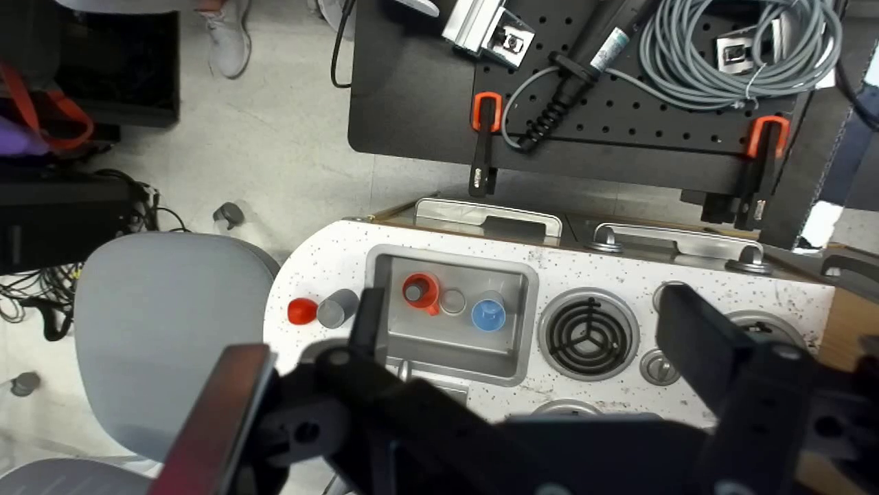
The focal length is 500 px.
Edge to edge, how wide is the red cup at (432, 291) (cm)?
The span of the red cup at (432, 291) from edge to edge is 5.6 centimetres.

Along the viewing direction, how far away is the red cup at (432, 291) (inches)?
In this image, the depth of the red cup at (432, 291) is roughly 29.4 inches.

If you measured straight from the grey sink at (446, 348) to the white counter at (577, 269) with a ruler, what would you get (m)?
The real-world distance between the grey sink at (446, 348) and the white counter at (577, 269) is approximately 0.247 metres.

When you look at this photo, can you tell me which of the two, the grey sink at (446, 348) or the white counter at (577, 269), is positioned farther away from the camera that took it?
Of the grey sink at (446, 348) and the white counter at (577, 269), the more distant from the viewpoint is the grey sink.

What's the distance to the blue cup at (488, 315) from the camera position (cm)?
The blue cup at (488, 315) is at a depth of 71.0 centimetres.

